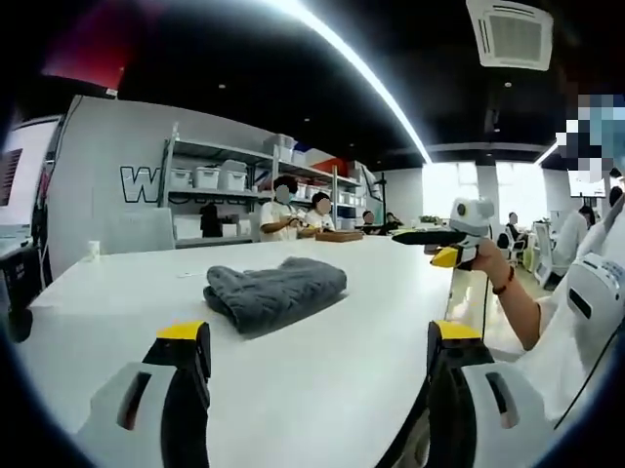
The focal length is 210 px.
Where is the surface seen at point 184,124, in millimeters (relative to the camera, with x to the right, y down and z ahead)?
(-1857, -1542, 2167)

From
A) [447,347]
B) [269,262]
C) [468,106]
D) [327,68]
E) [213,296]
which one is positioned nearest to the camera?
[447,347]

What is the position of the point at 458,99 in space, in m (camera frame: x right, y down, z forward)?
(2.320, -2.185, 2.224)

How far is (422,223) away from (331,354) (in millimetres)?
3731

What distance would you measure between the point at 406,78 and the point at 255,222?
9.021 feet

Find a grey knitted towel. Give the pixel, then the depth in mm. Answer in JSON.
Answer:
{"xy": [274, 292], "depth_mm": 289}

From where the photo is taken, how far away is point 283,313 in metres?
0.277

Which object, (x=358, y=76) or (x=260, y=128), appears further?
(x=260, y=128)

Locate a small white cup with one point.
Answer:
[91,251]

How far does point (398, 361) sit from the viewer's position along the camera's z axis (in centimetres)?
18.4

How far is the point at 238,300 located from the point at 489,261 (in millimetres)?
435

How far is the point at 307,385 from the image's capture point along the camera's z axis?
0.509 feet

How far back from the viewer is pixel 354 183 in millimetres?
4634

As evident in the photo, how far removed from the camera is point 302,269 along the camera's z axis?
0.384m

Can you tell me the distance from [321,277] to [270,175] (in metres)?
3.142

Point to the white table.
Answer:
[117, 292]

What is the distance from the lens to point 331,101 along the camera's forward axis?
2.730 metres

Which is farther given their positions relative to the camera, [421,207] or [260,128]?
[421,207]

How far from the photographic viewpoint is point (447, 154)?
448.6cm

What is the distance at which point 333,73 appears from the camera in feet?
6.740
